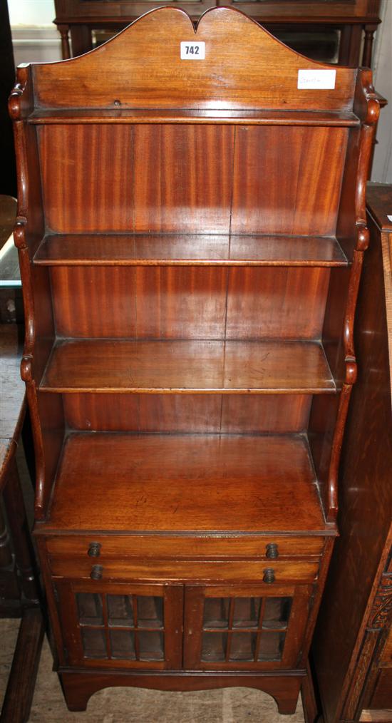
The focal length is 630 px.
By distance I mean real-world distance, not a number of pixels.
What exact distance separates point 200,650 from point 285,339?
105cm

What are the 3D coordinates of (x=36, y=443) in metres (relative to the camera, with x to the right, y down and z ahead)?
(-0.44, 0.23, 1.75)

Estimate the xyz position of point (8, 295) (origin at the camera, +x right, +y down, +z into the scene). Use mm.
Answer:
(-650, -228, 2178)

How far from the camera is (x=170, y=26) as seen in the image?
4.92 ft

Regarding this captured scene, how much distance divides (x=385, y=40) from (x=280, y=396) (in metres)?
2.82

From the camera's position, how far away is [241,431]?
2119 mm

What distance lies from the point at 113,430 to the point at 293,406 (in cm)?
60

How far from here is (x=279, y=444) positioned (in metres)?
2.09

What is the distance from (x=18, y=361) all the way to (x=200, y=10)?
2.16 metres

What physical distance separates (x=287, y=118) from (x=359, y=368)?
697 millimetres

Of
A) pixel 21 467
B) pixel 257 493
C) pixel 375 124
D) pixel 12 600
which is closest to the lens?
pixel 375 124

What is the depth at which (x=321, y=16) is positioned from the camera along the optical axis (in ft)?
10.3

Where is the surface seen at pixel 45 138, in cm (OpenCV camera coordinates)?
(-39, -58, 165)

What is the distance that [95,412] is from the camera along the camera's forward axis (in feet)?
6.80

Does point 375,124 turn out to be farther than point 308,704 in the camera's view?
No

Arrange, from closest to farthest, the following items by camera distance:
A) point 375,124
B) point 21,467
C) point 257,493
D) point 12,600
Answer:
point 375,124, point 257,493, point 12,600, point 21,467

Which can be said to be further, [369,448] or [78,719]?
[78,719]

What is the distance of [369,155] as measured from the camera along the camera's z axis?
153cm

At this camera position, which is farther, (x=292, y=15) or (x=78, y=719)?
(x=292, y=15)

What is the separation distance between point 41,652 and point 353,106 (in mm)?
2142

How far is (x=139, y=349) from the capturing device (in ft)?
6.21

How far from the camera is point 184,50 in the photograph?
1.53 metres

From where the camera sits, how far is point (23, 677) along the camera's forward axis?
86.7 inches
